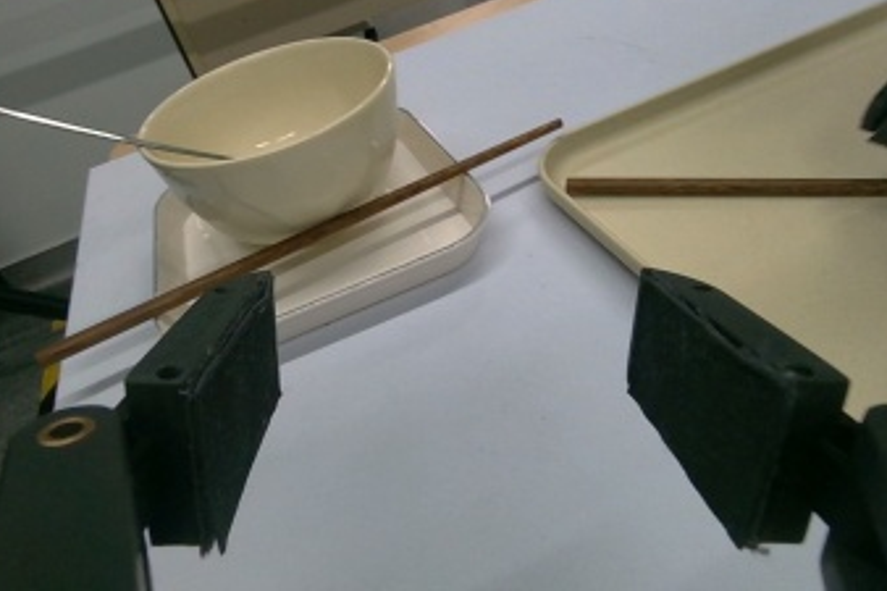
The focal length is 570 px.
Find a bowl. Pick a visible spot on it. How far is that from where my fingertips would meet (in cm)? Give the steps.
Where the fingertips would meet: pixel (449, 308), depth: about 11.2 cm
Bowl: pixel (289, 111), depth: about 31.1 cm
Forward = object depth - fingertip depth = 31.1 - 11.2 = 19.9 cm
Right of the fingertips: about -6.8 cm
Down from the fingertips: about -9.6 cm
Straight-line distance = sqrt(forward^2 + right^2 + down^2) = sqrt(19.9^2 + (-6.8)^2 + (-9.6)^2) = 23.1 cm
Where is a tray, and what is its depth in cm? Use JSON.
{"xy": [835, 263], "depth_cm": 19.7}
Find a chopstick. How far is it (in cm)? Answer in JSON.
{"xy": [158, 306], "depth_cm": 23.4}
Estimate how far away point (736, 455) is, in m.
0.075
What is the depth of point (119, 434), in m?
0.065
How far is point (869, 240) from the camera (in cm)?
20.1
